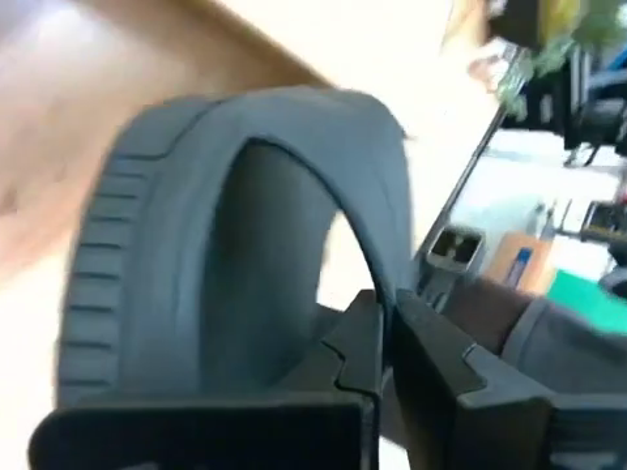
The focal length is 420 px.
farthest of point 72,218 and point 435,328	point 72,218
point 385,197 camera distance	112 millimeters
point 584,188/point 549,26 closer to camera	point 549,26
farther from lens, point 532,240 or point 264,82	point 532,240
